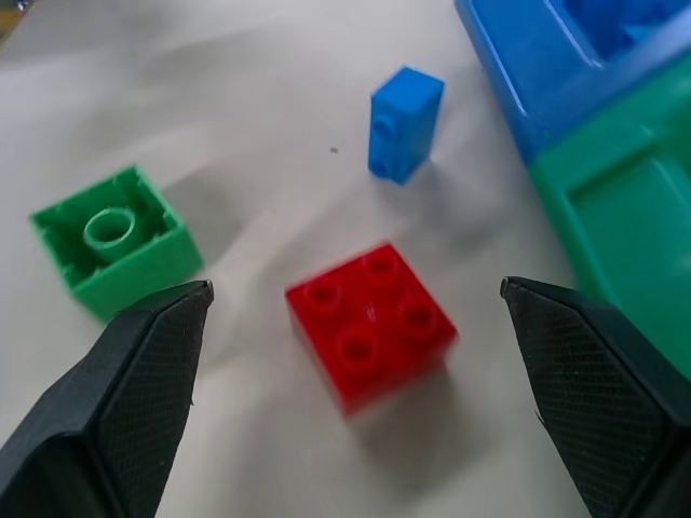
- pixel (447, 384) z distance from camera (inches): 5
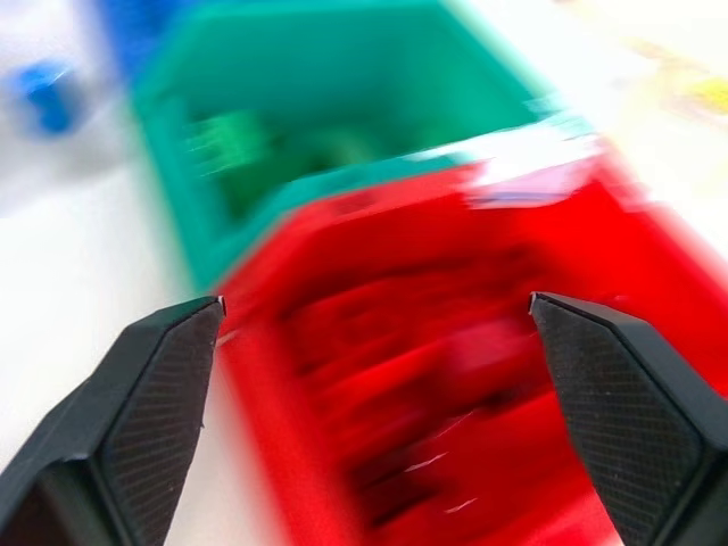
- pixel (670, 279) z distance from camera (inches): 7
